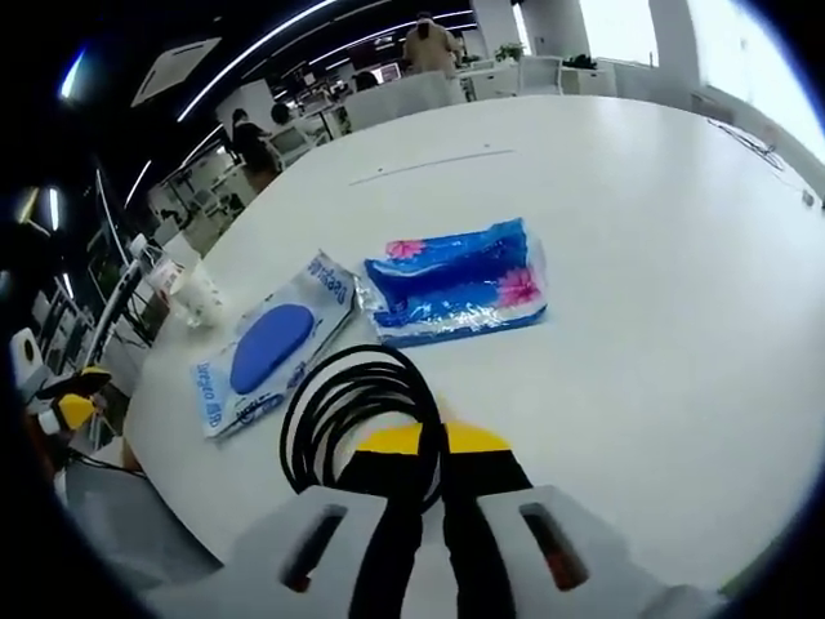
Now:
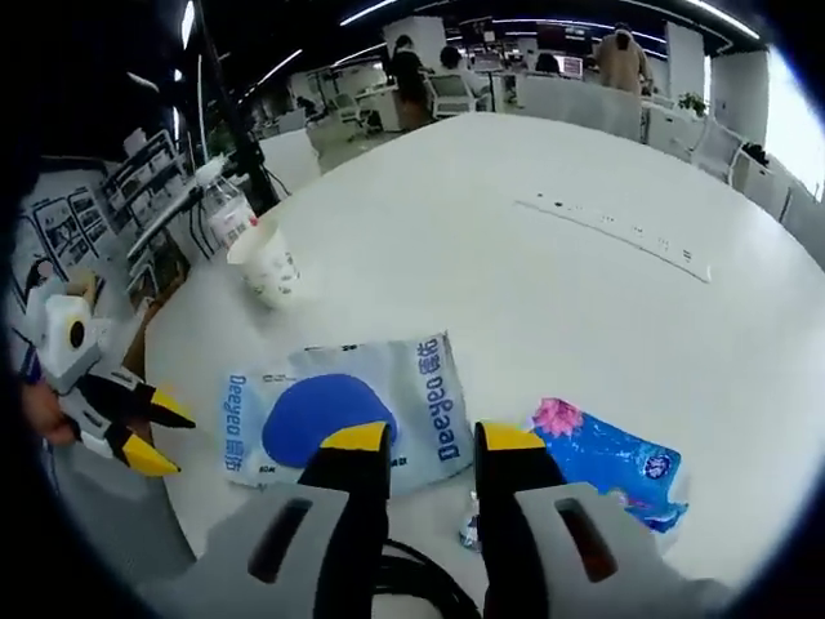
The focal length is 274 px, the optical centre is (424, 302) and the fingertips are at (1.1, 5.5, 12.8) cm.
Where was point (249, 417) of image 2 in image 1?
[218, 381]
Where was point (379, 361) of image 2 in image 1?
[288, 291]
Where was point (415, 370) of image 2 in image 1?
[310, 277]
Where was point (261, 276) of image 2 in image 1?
[197, 294]
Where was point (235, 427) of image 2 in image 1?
[210, 393]
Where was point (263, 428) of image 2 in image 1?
[230, 379]
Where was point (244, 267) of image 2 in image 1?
[182, 291]
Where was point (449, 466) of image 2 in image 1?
[345, 302]
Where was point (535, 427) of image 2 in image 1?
[391, 258]
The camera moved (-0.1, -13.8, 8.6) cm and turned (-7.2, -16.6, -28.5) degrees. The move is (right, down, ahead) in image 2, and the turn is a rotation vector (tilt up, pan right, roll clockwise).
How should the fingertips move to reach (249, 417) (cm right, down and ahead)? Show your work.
Same point in image 1: (218, 381)
Lens distortion: too large to triangulate
Depth by eye ≈ 18.0 cm
Right of the camera ≈ -14.7 cm
Down from the camera ≈ 9.7 cm
Offset = (right, down, depth) - fingertips = (-14.7, 9.7, 18.0) - (1.1, 5.5, 12.8) = (-15.8, 4.2, 5.2) cm
Between the fingers? no
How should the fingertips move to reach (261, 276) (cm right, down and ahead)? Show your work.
Same point in image 1: (197, 294)
Lens distortion: too large to triangulate
Depth by eye ≈ 23.1 cm
Right of the camera ≈ -15.9 cm
Down from the camera ≈ -2.5 cm
Offset = (right, down, depth) - fingertips = (-15.9, -2.5, 23.1) - (1.1, 5.5, 12.8) = (-17.0, -8.0, 10.3) cm
Between the fingers? no
